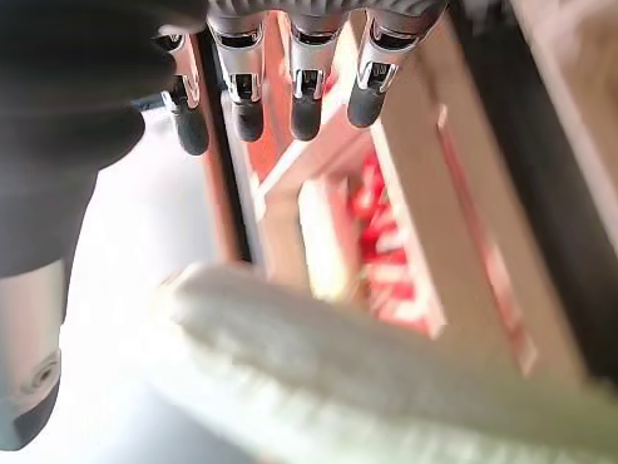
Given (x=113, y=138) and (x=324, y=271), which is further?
(x=324, y=271)

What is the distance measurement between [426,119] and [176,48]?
350mm

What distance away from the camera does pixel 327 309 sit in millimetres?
198

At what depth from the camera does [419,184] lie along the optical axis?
0.392m

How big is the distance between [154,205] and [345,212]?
55.7cm

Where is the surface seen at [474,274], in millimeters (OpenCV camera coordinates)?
(153, 40, 383)

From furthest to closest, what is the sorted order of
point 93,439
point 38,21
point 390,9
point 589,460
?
point 93,439 > point 589,460 > point 390,9 > point 38,21

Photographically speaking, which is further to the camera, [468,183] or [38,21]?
[468,183]

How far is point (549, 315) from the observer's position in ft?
1.322

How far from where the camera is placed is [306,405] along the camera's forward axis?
16.7cm

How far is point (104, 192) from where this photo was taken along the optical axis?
0.983 m

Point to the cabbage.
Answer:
(400, 419)

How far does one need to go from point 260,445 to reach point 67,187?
14.8 centimetres

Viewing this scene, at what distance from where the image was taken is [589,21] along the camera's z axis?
0.375m

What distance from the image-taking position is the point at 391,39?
0.121 m

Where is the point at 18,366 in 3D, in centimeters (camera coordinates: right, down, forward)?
(-5.5, 2.6, 7.2)

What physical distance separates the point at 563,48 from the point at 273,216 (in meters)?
0.478

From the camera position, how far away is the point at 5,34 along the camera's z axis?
45mm
